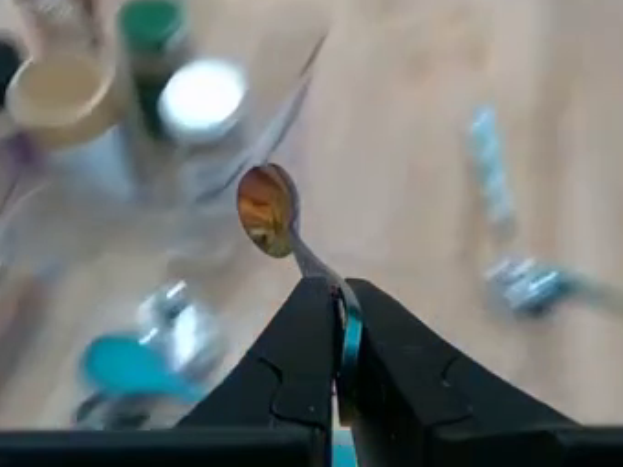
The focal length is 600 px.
### Jaw opening for the white lid at pixel <204, 94>? (in millimetres) Digits only.
46

### At what distance from the camera does the white lid at pixel <204, 94> appear? (in millimetres) Digits only.
330

### Using depth, how far is the green lid at pixel <151, 17> from the spoon at pixel <127, 369>? (in millimetres) Digits only.
211

